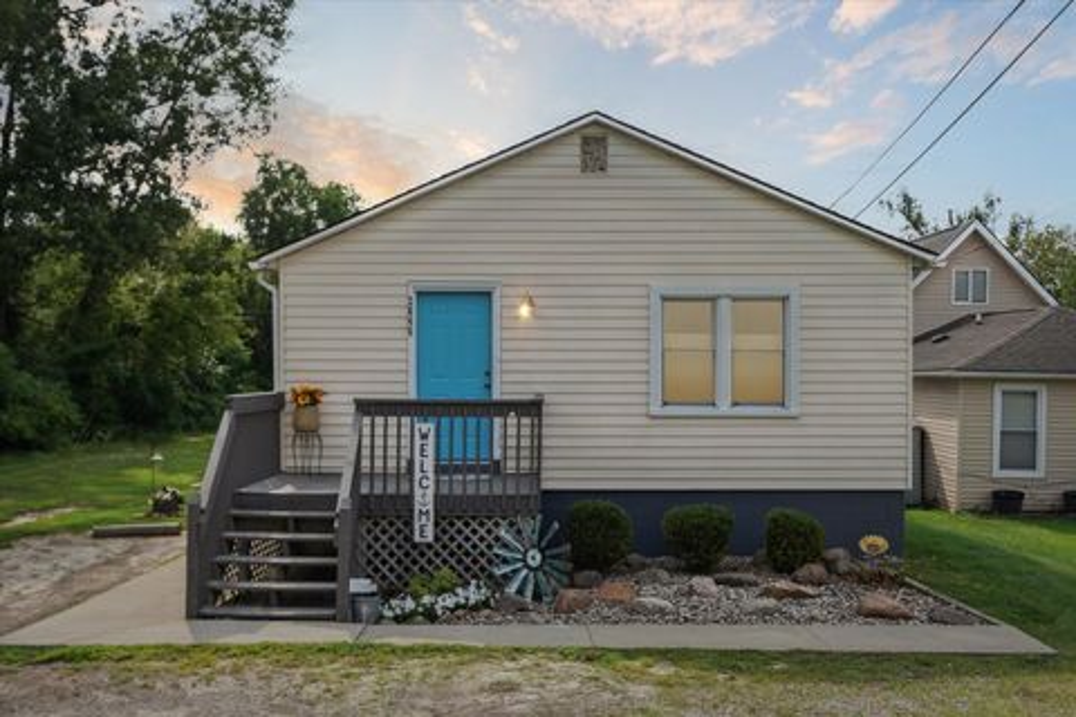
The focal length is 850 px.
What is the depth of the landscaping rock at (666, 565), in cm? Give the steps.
Endpoints: (650, 558), (684, 570)
Physical size ≈ 38.2 cm
Apparent size = √((684 − 650)² + (570 − 558)²) = 36 px
Distance = focal length × physical size ÷ apparent size = 850 × 38.2 ÷ 36 = 901.9 cm
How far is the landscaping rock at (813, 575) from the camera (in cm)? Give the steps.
Endpoints: (791, 575), (829, 575)
Physical size ≈ 39.3 cm
Apparent size = 829 − 791 = 38 px
Distance = focal length × physical size ÷ apparent size = 850 × 39.3 ÷ 38 = 879.1 cm
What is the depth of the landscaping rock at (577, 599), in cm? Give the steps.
Endpoints: (554, 600), (593, 600)
Physical size ≈ 35.3 cm
Apparent size = 593 − 554 = 39 px
Distance = focal length × physical size ÷ apparent size = 850 × 35.3 ÷ 39 = 769.4 cm
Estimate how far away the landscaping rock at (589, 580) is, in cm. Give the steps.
Endpoints: (571, 579), (604, 579)
Physical size ≈ 33.1 cm
Apparent size = 604 − 571 = 33 px
Distance = focal length × physical size ÷ apparent size = 850 × 33.1 ÷ 33 = 852.6 cm
